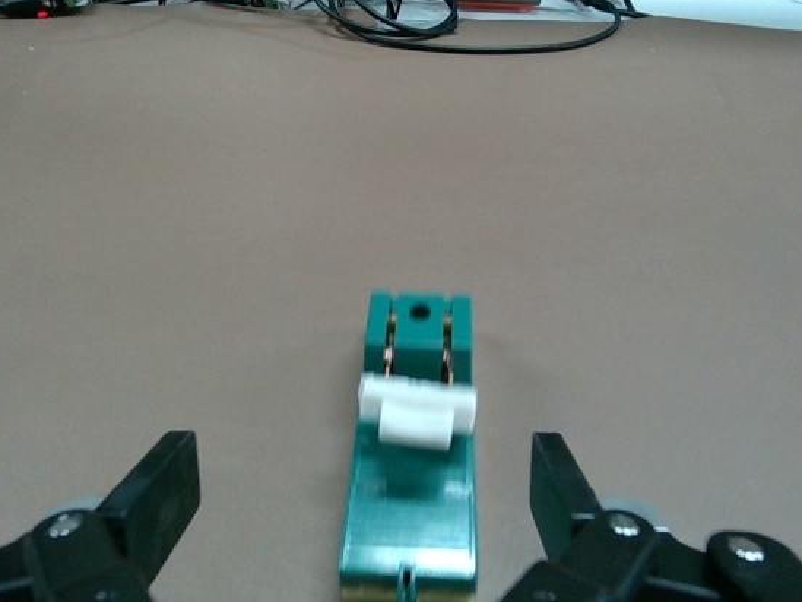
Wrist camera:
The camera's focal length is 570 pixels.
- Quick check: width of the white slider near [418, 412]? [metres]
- I'd estimate 0.022 m.
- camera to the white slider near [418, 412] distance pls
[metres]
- The depth is 0.181 m.
